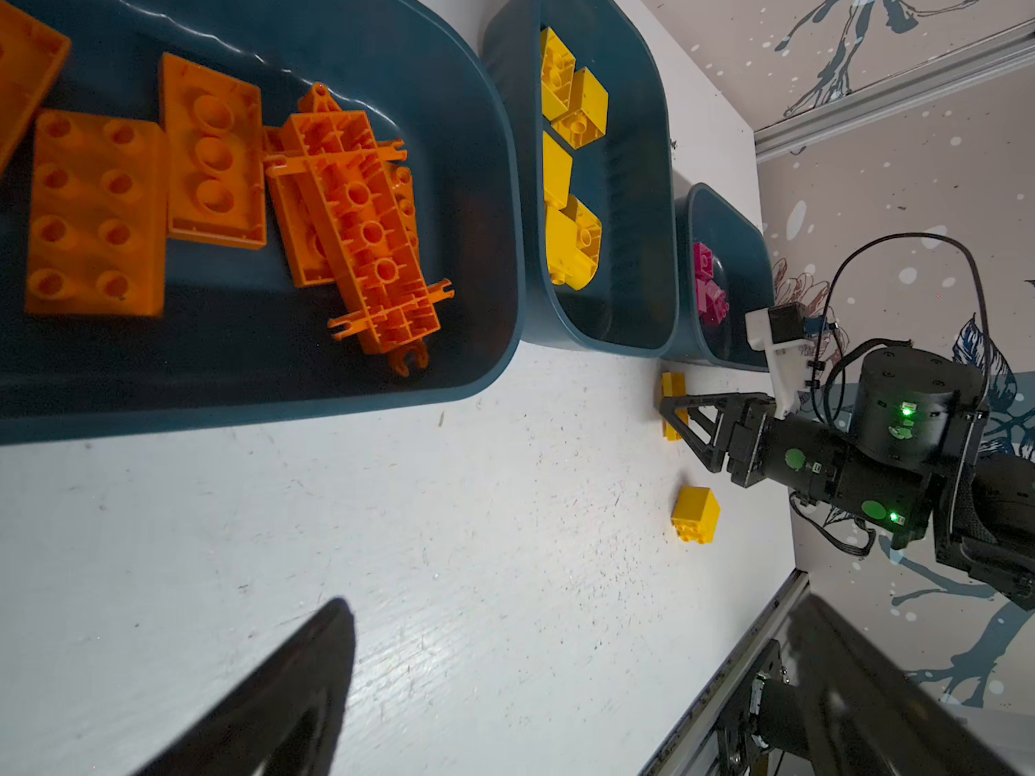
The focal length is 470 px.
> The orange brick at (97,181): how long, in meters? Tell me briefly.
I'd say 0.062 meters.
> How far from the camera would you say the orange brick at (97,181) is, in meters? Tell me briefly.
Roughly 0.153 meters.
